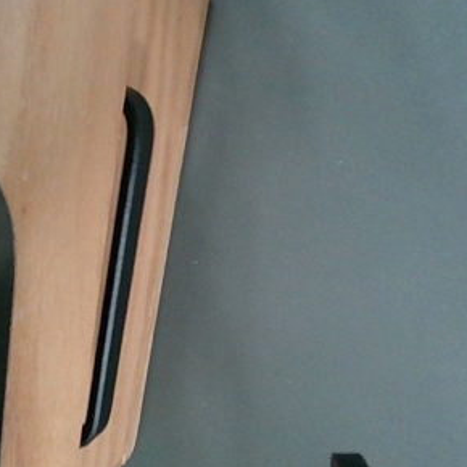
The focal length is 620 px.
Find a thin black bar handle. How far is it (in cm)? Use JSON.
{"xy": [137, 111], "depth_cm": 24.8}
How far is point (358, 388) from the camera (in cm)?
37.7
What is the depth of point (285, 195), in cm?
36.8
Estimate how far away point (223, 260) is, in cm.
39.6
